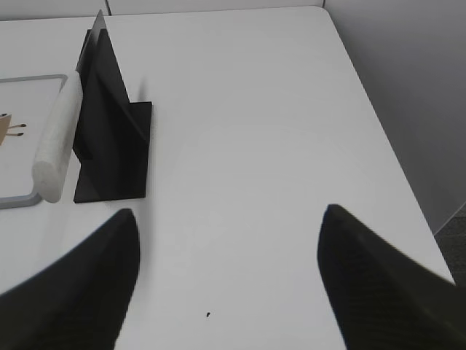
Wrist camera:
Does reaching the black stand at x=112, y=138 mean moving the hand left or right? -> Left
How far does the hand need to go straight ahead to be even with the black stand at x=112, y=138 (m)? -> 0.268 m
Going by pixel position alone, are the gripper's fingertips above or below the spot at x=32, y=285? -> Above
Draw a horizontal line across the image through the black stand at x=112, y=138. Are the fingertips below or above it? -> Below
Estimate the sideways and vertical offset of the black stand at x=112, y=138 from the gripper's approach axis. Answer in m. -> Left by 0.124 m and down by 0.065 m
